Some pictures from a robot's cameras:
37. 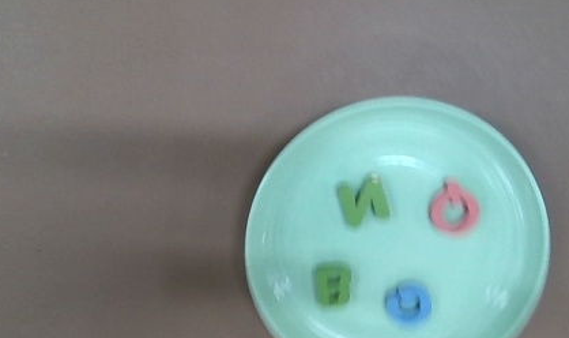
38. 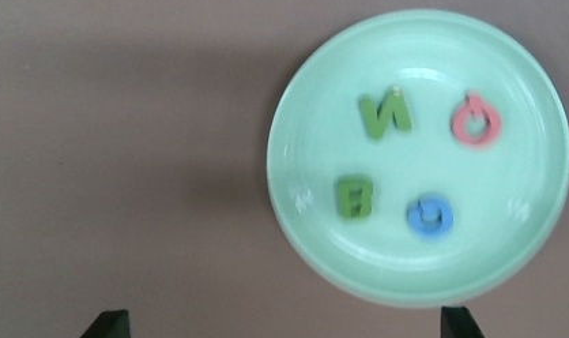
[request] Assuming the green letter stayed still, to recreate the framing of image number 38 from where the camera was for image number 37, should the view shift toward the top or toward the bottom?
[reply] Toward the bottom.
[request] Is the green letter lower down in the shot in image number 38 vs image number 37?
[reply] No.
